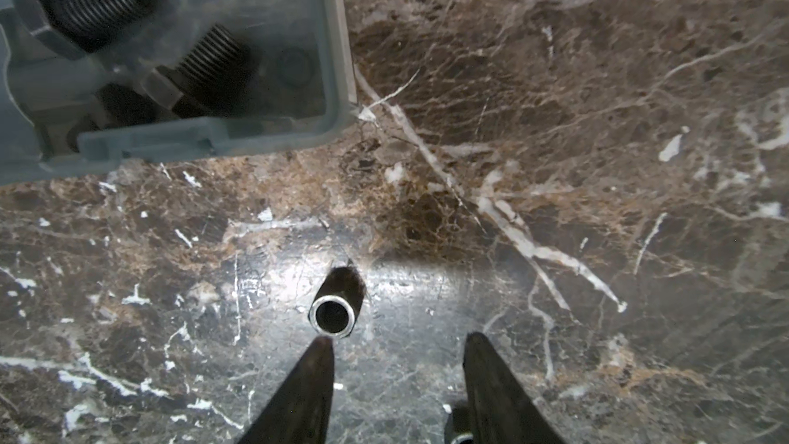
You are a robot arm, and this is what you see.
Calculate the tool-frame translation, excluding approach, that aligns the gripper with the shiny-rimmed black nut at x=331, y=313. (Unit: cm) Left: 3.1 cm; down: 2.1 cm.
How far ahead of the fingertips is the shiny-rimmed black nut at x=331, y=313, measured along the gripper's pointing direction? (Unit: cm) Around 3.2 cm.
